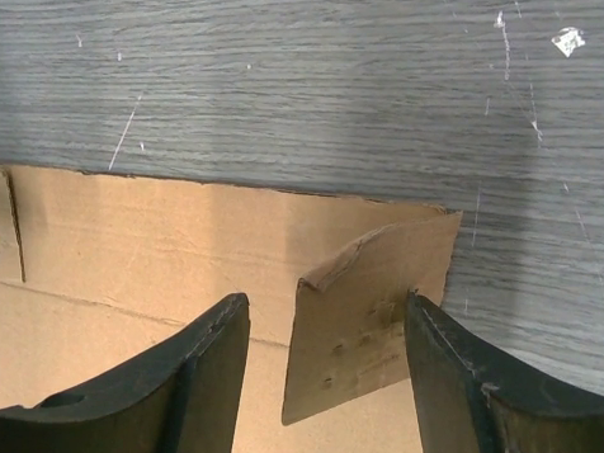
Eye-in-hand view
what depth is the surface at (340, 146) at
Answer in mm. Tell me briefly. Relative to the camera, the surface at (340, 146) sits at a depth of 166 millimeters.
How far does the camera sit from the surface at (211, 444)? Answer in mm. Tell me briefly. The z-distance from the camera to the surface at (211, 444) is 104 millimeters.
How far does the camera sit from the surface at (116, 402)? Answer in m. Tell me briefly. The surface at (116, 402) appears at a camera distance of 0.072 meters.
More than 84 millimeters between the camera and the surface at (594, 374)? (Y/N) Y.
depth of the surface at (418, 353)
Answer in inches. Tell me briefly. The camera sees the surface at (418, 353) at a depth of 4.9 inches.
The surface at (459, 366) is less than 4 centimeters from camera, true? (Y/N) N.
